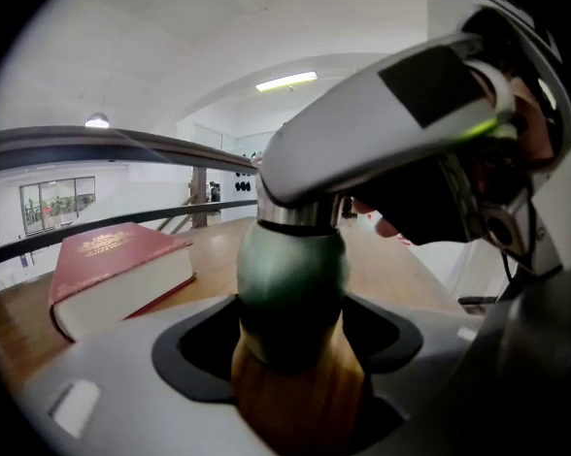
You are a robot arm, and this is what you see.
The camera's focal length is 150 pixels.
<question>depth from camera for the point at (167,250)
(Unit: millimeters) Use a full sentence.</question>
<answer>The distance between the lens and the point at (167,250) is 141 millimeters.</answer>
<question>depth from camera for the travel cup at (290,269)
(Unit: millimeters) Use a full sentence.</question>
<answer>The distance between the lens and the travel cup at (290,269) is 74 millimeters.</answer>
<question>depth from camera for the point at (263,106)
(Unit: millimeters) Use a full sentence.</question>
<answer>The distance between the lens and the point at (263,106) is 2862 millimeters.</answer>
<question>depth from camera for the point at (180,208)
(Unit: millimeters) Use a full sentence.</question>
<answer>The distance between the lens and the point at (180,208) is 440 millimeters.</answer>
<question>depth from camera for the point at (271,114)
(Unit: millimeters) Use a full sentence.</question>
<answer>The distance between the lens and the point at (271,114) is 2919 millimeters.</answer>
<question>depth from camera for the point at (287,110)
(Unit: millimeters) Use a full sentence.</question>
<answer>The distance between the lens and the point at (287,110) is 2755 millimeters.</answer>
